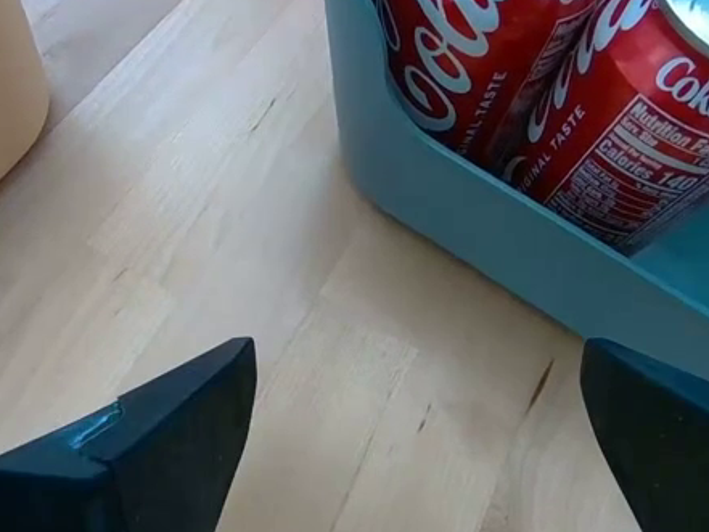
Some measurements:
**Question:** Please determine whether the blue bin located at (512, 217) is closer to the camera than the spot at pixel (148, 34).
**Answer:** Yep.

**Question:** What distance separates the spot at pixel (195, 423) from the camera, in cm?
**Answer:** 8.0 centimetres.

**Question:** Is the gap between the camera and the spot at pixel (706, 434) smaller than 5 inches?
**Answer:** Yep.

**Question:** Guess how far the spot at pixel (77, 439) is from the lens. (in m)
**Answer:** 0.065 metres.

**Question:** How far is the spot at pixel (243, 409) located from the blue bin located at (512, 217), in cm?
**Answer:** 10.4 centimetres.

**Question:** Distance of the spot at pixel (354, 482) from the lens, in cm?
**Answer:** 18.9 centimetres.

